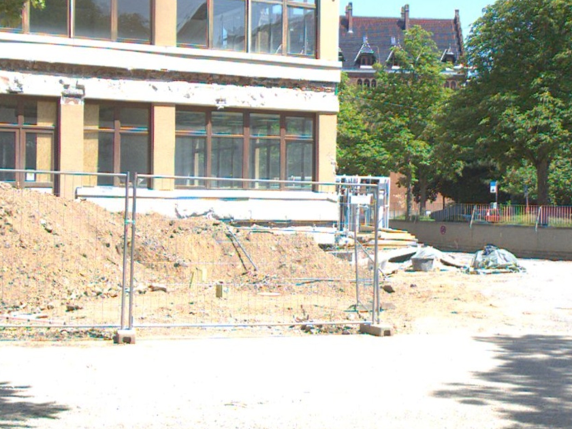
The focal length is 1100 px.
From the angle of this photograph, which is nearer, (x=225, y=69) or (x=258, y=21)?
(x=225, y=69)

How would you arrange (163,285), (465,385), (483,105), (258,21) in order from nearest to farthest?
1. (465,385)
2. (163,285)
3. (258,21)
4. (483,105)

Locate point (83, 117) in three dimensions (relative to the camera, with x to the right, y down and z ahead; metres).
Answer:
(-6.04, -2.76, 33.13)

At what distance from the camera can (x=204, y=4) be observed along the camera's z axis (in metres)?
41.3

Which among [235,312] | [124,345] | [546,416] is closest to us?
[546,416]

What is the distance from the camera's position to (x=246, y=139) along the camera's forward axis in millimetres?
35847

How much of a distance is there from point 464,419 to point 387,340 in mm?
5546

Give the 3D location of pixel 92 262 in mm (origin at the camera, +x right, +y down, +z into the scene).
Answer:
(-3635, 856, 20852)

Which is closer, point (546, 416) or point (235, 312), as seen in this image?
point (546, 416)

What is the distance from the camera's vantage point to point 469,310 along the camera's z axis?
1868cm

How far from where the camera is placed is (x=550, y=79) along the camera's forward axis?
4524cm

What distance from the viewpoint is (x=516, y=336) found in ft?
49.5

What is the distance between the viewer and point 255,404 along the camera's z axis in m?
9.26

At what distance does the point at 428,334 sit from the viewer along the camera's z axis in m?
15.1

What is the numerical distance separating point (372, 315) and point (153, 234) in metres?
7.46

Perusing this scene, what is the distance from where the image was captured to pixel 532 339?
14.6 m

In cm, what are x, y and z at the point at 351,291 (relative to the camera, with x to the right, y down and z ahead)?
(131, 145, 2180)

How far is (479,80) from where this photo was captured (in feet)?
150

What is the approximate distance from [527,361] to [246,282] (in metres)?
10.8

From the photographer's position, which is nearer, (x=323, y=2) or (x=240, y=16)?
(x=323, y=2)

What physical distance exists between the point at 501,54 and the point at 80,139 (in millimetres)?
19646

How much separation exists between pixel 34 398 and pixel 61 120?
79.3 feet

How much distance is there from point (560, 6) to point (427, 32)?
1074cm
